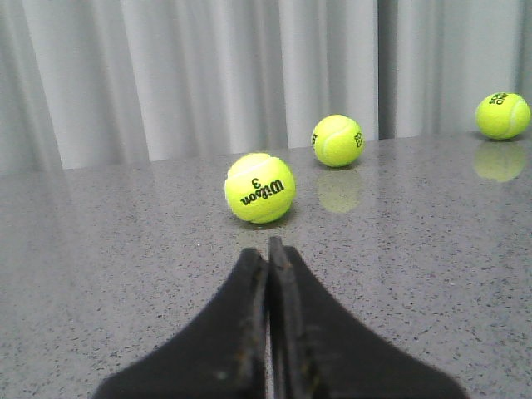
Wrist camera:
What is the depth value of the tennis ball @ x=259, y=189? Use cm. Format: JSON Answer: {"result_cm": 36.6}
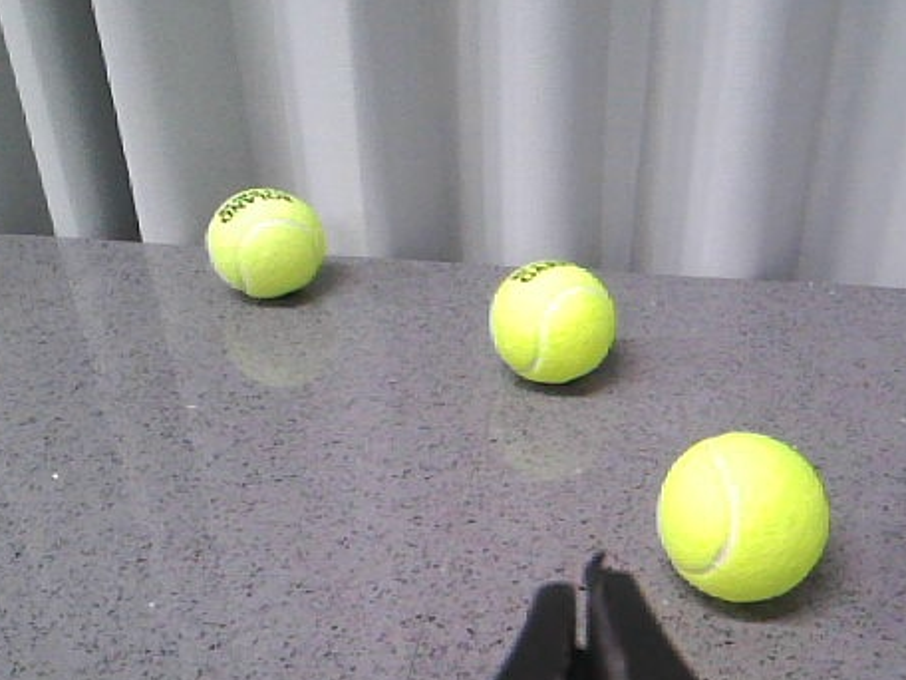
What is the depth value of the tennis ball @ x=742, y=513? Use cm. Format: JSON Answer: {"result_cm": 36.6}
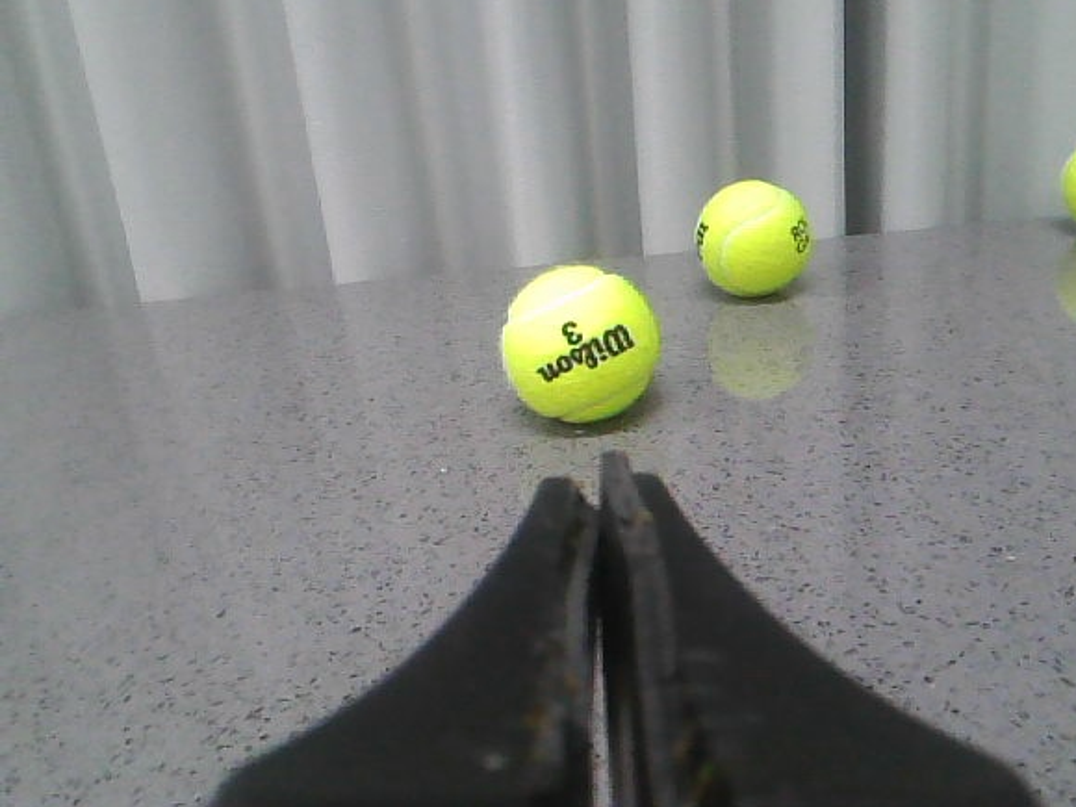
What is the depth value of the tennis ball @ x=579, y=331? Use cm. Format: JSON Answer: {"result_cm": 36.7}
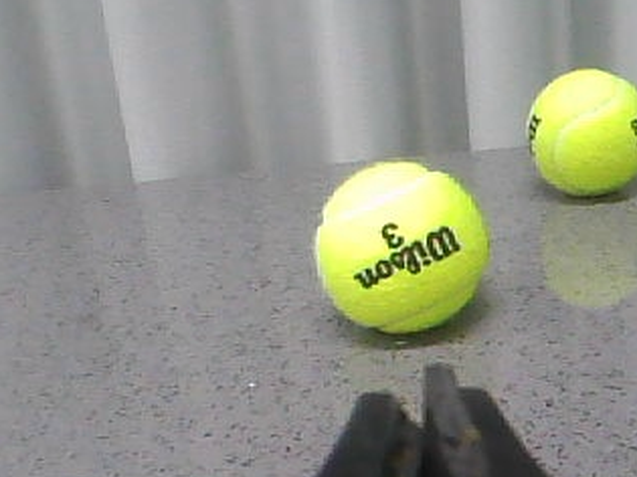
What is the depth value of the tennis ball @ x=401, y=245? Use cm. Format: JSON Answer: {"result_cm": 36.6}
